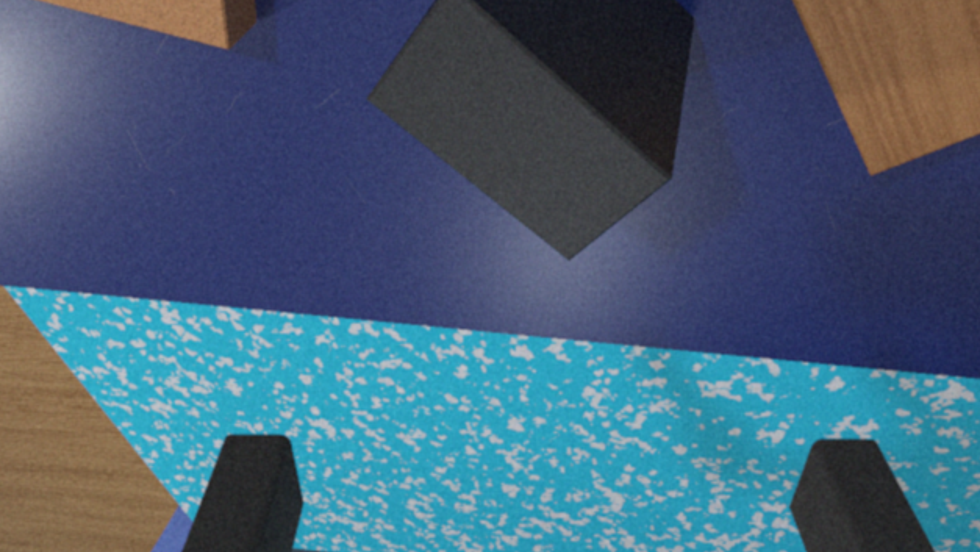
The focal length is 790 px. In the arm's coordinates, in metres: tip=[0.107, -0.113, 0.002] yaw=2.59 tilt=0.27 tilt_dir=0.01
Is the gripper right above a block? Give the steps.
Block: at (924, 36)
Going straight down, the gripper lands at: (618, 168)
Error right in the image: about 0.070 m
Error up in the image: about 0.017 m
Image right, in the arm's axes = (cos(yaw), sin(yaw)) = (cos(2.59), sin(2.59)) = (-0.852, 0.524)
Image up, in the arm's axes = (-sin(yaw), cos(yaw)) = (-0.524, -0.852)
Move = error right * image right + error up * image up = 0.070 * (-0.852, 0.524) + 0.017 * (-0.524, -0.852) = (-0.069, 0.022) m
New position = tip + move = (0.107, -0.113) + (-0.069, 0.022) = (0.038, -0.091) m
Length of the move = sqrt((-0.069)^2 + 0.022^2) = 0.072 m
Lined up (within 0.02 m)? 0.072 >= 0.02, so no
